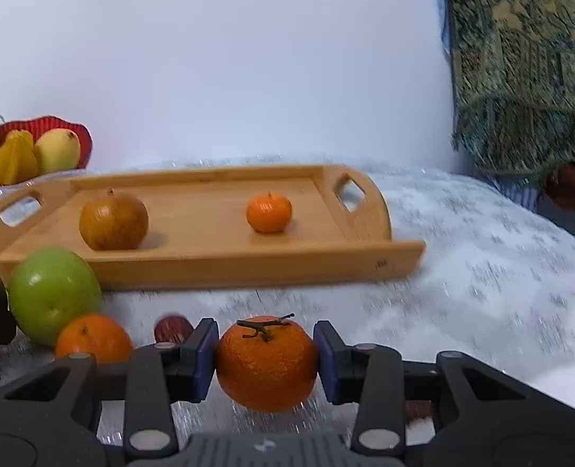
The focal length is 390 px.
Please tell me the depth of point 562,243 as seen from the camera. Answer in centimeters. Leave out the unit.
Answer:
34.8
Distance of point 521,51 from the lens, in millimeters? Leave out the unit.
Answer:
596
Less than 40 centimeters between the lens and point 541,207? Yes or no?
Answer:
no
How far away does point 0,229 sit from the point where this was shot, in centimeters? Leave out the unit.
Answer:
29.6
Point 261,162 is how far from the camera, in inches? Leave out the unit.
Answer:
30.6
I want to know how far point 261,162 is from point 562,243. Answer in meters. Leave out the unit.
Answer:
0.573
